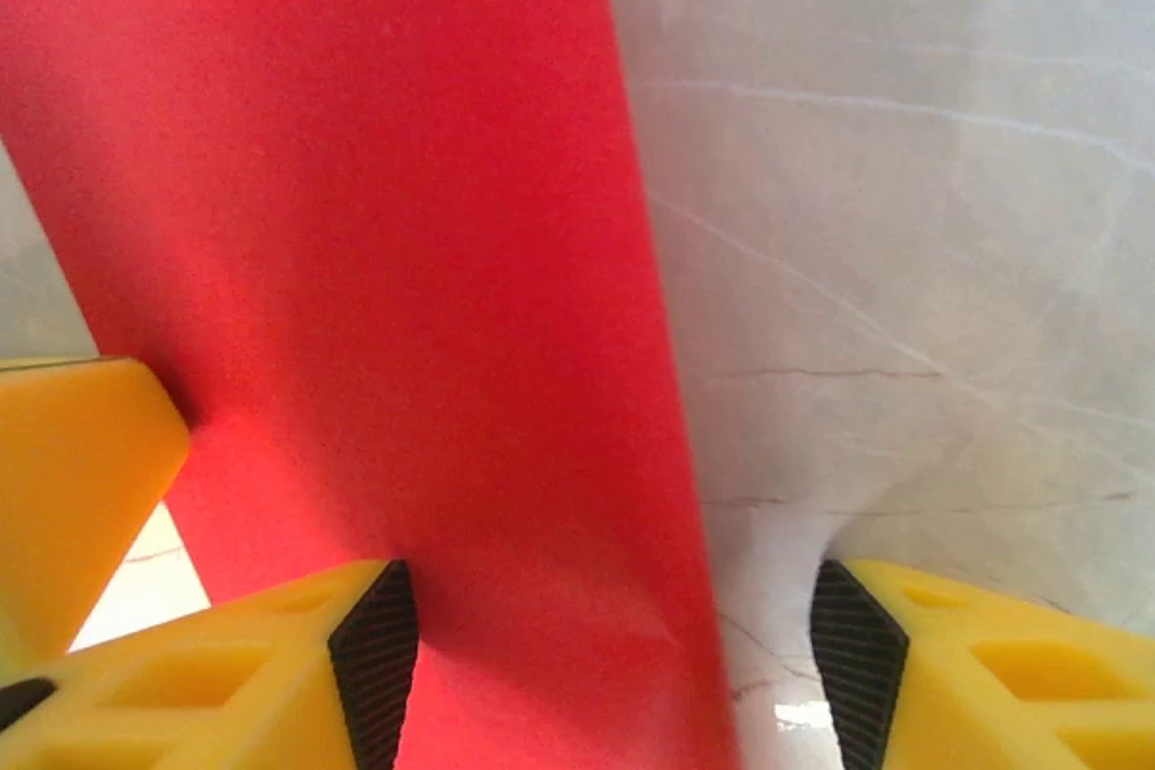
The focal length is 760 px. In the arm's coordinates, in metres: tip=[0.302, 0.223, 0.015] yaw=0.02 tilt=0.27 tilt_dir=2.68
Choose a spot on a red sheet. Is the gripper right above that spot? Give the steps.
Red sheet: at (317, 129)
Where the gripper would land: (618, 590)
Offset right in the image ≈ -0.034 m
Offset up in the image ≈ 0.057 m
Image right, in the arm's axes = (cos(yaw), sin(yaw)) = (cos(0.02), sin(0.02)) = (1.000, 0.020)
Image up, in the arm's axes = (-sin(yaw), cos(yaw)) = (-0.020, 1.000)
Move = offset right × image right + offset up × image up = -0.034 × (1.000, 0.020) + 0.057 × (-0.020, 1.000) = (-0.035, 0.056) m
Goal = tip + move = (0.302, 0.223) + (-0.035, 0.056) = (0.267, 0.279) m
Distance to move = √((-0.035)² + 0.056²) = 0.066 m
Lined up (within 0.02 m)? 0.066 ≥ 0.02, so no
